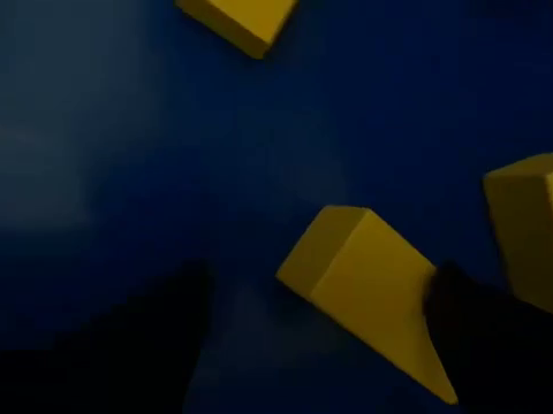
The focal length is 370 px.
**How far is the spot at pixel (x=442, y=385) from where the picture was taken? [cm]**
10.5 cm.

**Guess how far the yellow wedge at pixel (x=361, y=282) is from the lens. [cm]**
9.5 cm.

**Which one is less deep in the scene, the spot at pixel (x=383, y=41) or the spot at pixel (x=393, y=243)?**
The spot at pixel (x=393, y=243).

